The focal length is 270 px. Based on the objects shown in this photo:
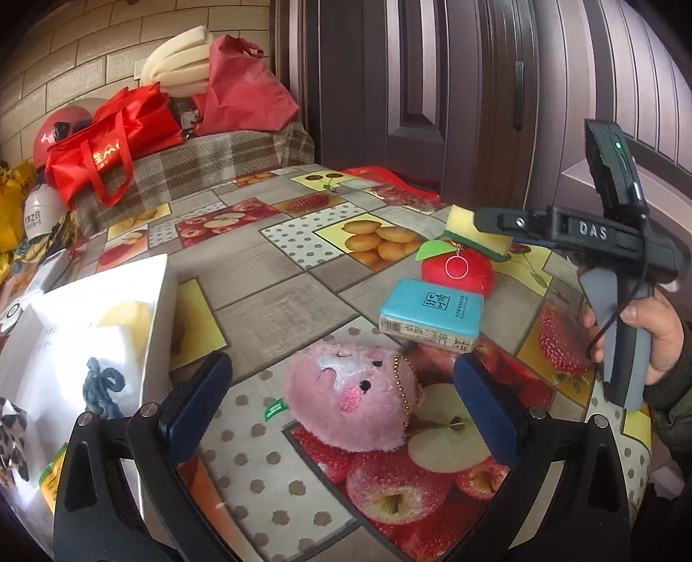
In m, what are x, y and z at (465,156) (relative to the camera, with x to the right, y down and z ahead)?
(0.318, -0.327, 0.581)

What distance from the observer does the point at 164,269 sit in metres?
0.205

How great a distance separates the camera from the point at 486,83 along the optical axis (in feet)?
1.141

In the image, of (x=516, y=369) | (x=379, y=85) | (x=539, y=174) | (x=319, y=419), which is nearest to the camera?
(x=319, y=419)

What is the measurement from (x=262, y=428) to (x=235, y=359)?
2.41 inches

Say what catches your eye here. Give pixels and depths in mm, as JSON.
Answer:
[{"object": "bench", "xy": [209, 164], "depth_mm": 605}, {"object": "pink plush", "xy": [352, 400], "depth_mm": 115}, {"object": "white tray", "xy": [155, 329], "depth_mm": 156}]

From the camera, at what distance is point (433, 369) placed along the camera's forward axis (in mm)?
172

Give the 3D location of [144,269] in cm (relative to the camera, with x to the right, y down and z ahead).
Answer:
(-20.3, -1.3, 21.7)

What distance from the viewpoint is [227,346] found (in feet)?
0.634

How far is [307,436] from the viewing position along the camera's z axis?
0.137 m

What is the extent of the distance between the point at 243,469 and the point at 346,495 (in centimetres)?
5.9

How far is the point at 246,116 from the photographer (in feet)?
1.908

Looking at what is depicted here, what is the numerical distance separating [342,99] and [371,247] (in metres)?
0.683

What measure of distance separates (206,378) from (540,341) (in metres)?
0.245

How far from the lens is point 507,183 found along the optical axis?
42.1 centimetres

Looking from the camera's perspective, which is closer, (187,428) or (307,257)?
(187,428)

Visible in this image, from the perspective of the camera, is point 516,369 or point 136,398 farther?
point 516,369

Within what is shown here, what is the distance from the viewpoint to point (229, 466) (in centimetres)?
11.6
